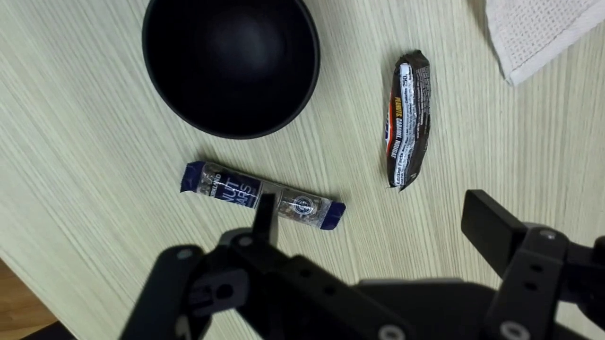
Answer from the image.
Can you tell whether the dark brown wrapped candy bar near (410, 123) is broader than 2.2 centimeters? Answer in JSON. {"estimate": true}
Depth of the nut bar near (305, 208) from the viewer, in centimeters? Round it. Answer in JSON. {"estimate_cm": 34}
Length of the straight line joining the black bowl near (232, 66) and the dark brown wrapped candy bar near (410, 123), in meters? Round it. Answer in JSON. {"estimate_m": 0.16}
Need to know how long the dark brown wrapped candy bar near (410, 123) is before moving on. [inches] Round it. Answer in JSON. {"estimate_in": 5}
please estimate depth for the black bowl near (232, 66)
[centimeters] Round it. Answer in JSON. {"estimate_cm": 28}
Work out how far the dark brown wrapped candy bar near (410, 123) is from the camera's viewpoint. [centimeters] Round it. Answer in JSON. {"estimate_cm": 30}
